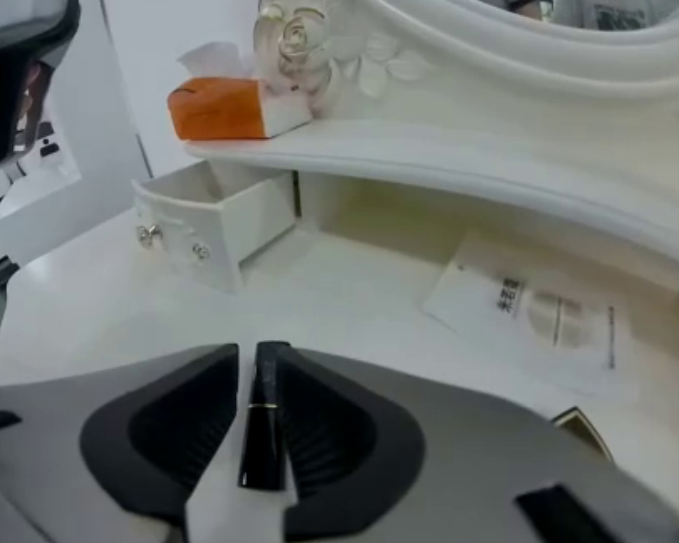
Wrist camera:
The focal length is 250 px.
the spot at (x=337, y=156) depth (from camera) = 16 centimetres
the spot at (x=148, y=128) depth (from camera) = 54 centimetres
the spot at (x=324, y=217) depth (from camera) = 26 centimetres
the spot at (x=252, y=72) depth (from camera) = 20 centimetres
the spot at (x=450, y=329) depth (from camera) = 17 centimetres
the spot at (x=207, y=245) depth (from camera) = 17 centimetres
